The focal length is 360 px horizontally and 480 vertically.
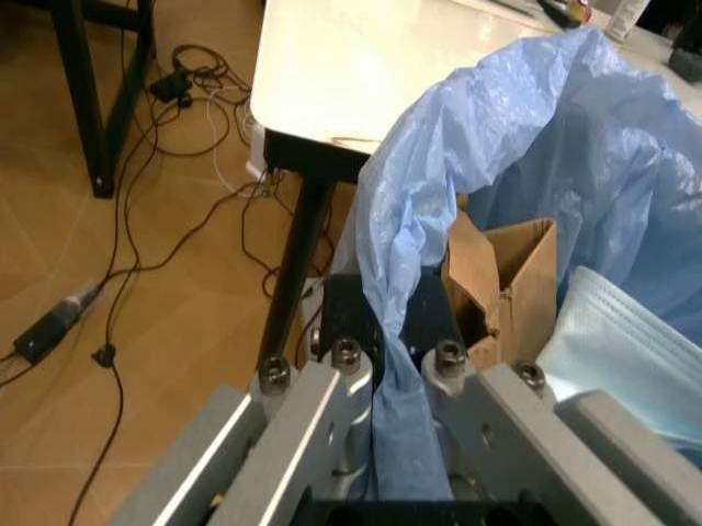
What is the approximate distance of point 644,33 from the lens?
1.01m

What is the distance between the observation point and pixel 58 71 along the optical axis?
1385 mm

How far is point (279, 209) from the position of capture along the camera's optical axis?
53.85 inches

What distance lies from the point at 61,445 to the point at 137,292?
345mm

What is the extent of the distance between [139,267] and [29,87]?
77.9 centimetres

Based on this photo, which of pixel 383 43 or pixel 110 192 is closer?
pixel 383 43

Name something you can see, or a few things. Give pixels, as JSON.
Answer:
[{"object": "face mask", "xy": [625, 361]}, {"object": "brown paper bag", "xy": [499, 269]}]

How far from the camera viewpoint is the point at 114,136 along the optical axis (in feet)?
4.06

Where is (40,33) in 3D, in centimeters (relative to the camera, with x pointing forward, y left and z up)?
(146.8, 128.7, 73.0)

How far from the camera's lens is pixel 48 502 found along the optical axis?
29.88 inches

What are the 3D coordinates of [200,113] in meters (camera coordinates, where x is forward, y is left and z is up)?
(1.505, 0.632, 0.489)

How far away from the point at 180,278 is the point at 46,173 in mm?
530

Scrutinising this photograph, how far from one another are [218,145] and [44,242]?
63.4 centimetres

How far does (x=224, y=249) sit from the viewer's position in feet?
3.96

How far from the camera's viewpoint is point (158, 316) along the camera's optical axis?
1026mm

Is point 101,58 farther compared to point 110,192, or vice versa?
point 101,58

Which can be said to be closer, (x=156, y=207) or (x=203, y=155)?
(x=156, y=207)

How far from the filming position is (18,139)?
118.1 cm
